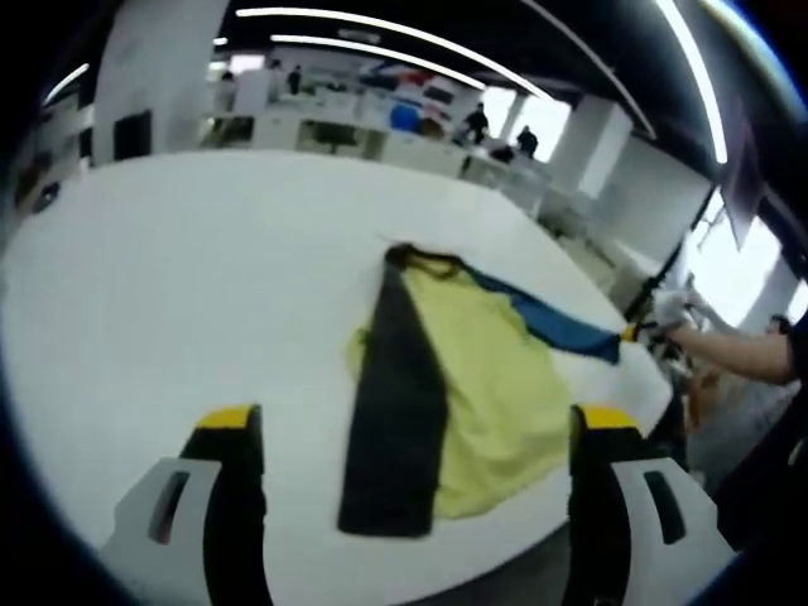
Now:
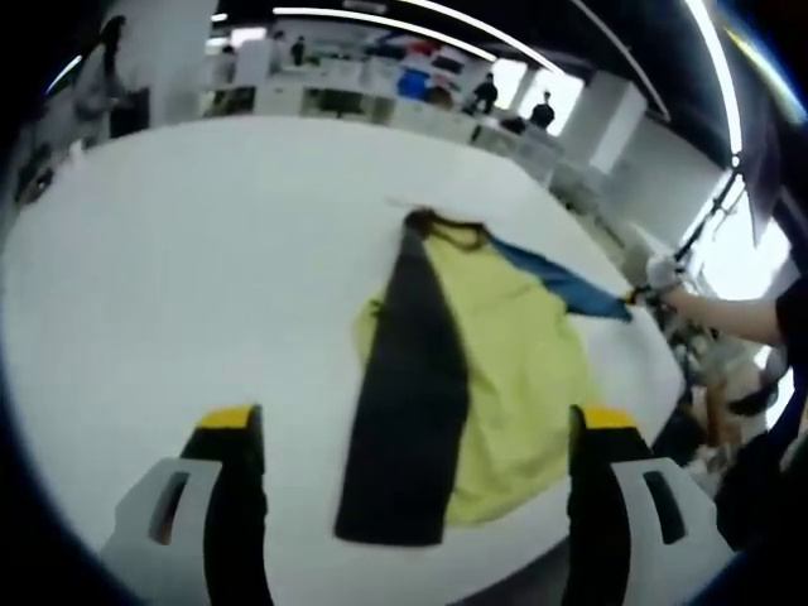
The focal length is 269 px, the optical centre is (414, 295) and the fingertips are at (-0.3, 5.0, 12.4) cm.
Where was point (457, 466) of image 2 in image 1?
[441, 467]
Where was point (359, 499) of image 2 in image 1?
[356, 495]
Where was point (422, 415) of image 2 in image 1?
[407, 423]
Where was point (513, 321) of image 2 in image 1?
[484, 341]
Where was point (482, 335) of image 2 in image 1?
[457, 354]
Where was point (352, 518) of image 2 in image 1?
[351, 512]
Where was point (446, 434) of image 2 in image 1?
[429, 439]
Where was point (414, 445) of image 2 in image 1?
[402, 448]
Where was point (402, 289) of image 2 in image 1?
[386, 318]
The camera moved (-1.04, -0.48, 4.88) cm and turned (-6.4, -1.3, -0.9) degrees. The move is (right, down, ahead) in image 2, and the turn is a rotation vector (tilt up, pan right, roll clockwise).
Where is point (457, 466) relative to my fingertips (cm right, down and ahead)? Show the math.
In image 1: (441, 467)
Lens distortion: large, but it has little effect on this depth
Corrected for the turn = (441, 467) rotated by (6.4, 1.3, 0.9) degrees = (443, 428)
Parallax in y = 428 - 466 = -38 px
Pixels from centre = 428 - 295 = 133 px
Depth = (focal length * move down - pixels from centre * move ahead) / parallax = (269 * (-0.48) - 133 * 4.88) / (-38) = (-129.12 - 649.04) / (-38) = -778.16 / (-38) = 20.5 cm
Right of the camera ~ 3.9 cm
Down from the camera ~ 15.4 cm
From the fingertips = (right, down, depth) - fingertips = (3.9, 15.4, 20.5) - (-0.3, 5.0, 12.4) = (4.2, 10.4, 8.1) cm
Would the fingertips close on that exact spot? no
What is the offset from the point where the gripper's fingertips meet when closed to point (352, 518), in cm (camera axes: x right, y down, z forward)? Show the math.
In image 1: (351, 512)
Lens distortion: too large to triangulate
Depth by eye ~ 15.1 cm
Right of the camera ~ -4.9 cm
Down from the camera ~ 17.4 cm
From the fingertips = (right, down, depth) - fingertips = (-4.9, 17.4, 15.1) - (-0.3, 5.0, 12.4) = (-4.6, 12.4, 2.7) cm
Would the fingertips close on that exact spot? no
